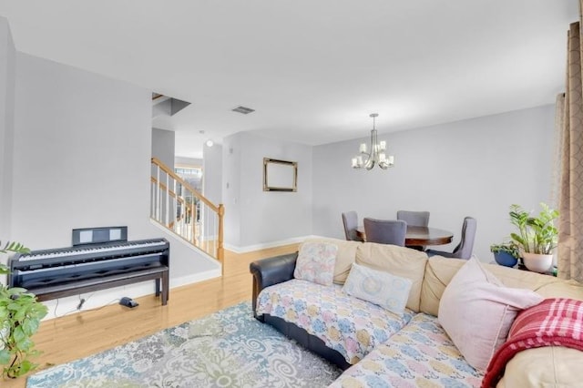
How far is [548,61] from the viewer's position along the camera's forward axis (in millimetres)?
2361

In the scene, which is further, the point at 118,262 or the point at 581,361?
the point at 118,262

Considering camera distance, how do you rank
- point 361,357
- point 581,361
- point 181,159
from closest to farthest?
point 581,361, point 361,357, point 181,159

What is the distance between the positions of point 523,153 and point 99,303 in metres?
5.80

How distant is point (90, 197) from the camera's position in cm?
269

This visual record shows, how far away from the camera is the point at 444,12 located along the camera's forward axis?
1737mm

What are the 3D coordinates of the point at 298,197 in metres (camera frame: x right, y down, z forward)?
(0.17, 0.08, 6.31)

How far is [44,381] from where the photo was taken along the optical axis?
1672mm

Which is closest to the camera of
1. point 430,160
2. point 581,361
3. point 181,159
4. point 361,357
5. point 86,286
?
point 581,361

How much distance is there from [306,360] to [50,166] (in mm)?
2976

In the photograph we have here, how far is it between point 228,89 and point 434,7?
2199 millimetres

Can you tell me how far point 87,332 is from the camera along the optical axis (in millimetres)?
2252

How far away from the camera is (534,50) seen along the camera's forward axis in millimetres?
2184

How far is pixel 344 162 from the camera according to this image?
5914mm

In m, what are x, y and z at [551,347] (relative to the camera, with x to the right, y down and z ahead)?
(0.83, 0.49, 0.80)

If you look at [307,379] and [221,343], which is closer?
[307,379]

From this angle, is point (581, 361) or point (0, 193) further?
point (0, 193)

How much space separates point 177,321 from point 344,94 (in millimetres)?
3160

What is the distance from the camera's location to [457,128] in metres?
4.23

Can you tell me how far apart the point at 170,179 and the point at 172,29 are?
3534mm

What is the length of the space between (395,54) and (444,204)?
3093 millimetres

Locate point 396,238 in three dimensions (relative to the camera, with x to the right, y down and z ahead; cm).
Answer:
(121, 51, 288)

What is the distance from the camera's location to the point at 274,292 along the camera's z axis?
2184mm
